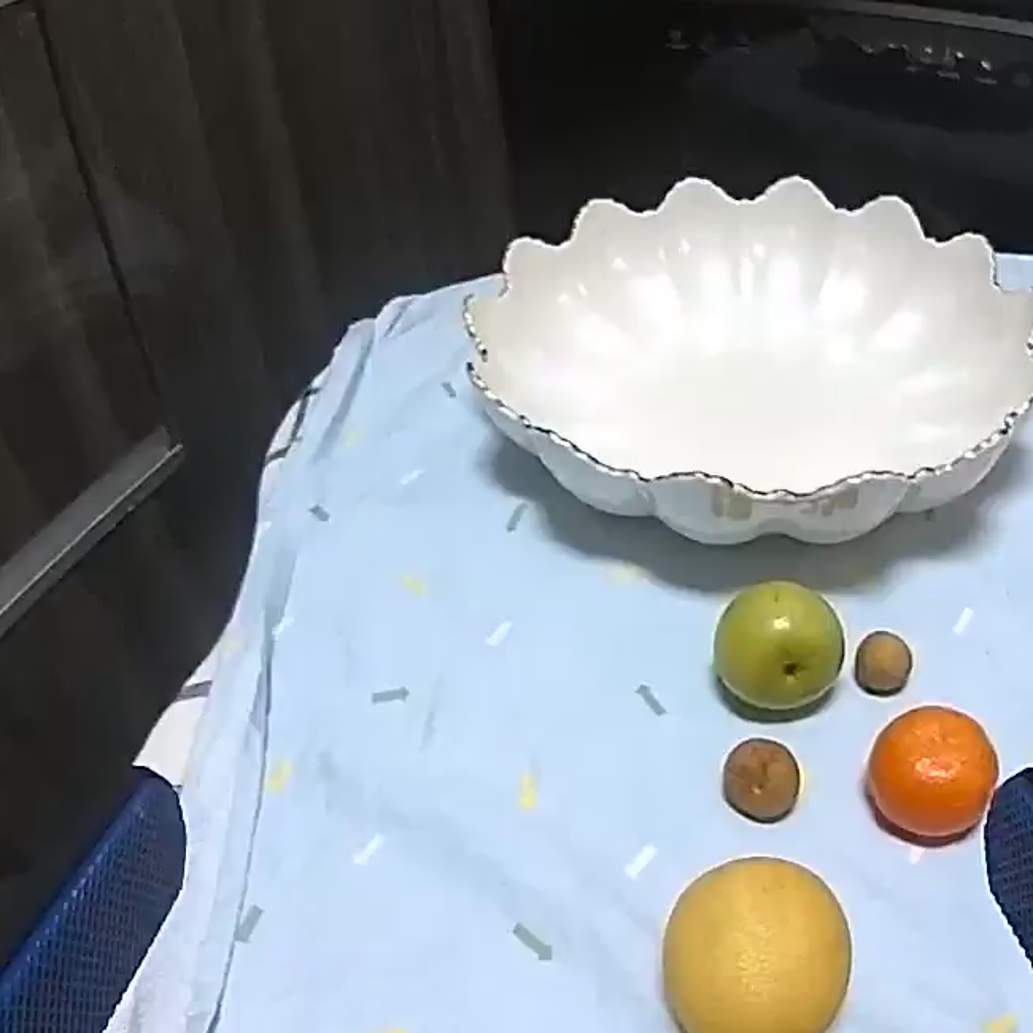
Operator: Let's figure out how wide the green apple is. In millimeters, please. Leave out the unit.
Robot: 48
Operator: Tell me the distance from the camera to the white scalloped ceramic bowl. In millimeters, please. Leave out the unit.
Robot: 530
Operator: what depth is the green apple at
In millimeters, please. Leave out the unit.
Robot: 338
